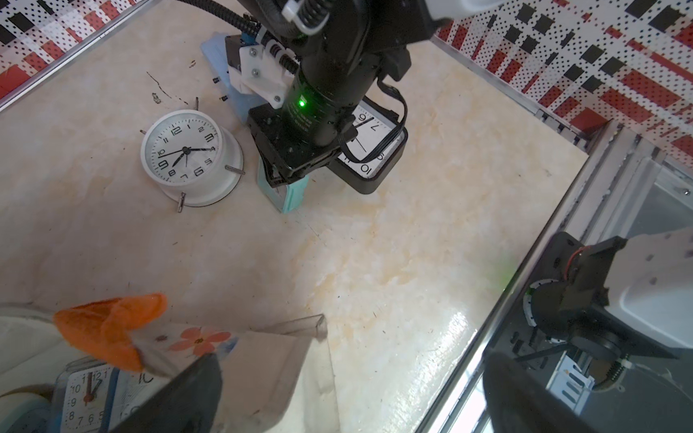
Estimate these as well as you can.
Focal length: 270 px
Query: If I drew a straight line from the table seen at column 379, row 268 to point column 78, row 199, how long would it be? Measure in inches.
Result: approx. 16.6in
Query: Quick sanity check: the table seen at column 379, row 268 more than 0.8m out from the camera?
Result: no
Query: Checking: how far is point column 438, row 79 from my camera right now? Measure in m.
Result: approx. 0.442m
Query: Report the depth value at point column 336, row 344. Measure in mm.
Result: approx. 336mm
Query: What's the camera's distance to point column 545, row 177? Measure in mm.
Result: approx. 397mm
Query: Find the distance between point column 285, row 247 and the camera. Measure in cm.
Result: approx. 36.6cm
